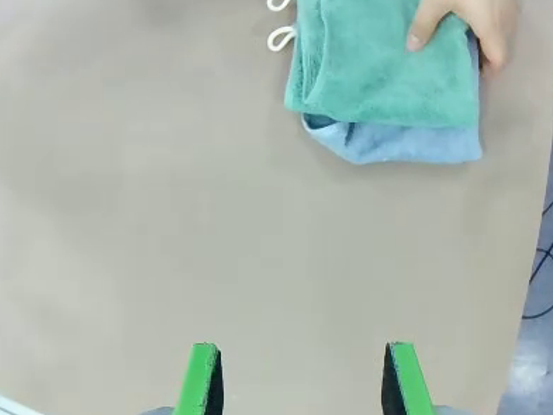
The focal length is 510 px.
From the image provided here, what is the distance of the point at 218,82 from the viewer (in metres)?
0.543

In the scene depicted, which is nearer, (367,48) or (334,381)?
(367,48)

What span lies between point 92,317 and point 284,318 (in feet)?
0.756

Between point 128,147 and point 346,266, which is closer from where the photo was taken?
point 346,266

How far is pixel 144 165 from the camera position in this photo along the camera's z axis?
21.92 inches

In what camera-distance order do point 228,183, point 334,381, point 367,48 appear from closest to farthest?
1. point 367,48
2. point 334,381
3. point 228,183

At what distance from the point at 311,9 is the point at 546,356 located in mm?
1193

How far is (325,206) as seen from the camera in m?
0.510

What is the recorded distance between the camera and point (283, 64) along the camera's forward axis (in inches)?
20.80

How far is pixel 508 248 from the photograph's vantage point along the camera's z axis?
1.531ft

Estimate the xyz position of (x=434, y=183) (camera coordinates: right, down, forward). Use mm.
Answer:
(155, -25, 487)

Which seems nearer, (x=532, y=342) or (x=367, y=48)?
(x=367, y=48)

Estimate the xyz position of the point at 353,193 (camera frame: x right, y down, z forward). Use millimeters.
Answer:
(77, -14, 504)

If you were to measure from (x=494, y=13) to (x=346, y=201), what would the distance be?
23.1 centimetres

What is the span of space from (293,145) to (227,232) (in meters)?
0.113

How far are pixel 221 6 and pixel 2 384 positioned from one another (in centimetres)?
55.6

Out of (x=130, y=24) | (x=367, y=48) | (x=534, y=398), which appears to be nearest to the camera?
(x=367, y=48)

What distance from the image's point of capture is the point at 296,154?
520 millimetres

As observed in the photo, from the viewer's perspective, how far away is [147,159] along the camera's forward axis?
556 mm

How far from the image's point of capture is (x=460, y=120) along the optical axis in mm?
432

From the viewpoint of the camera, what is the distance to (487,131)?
0.478 meters

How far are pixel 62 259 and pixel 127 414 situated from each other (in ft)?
0.653

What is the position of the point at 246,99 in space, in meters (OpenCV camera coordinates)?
(-0.031, -0.115, 0.535)
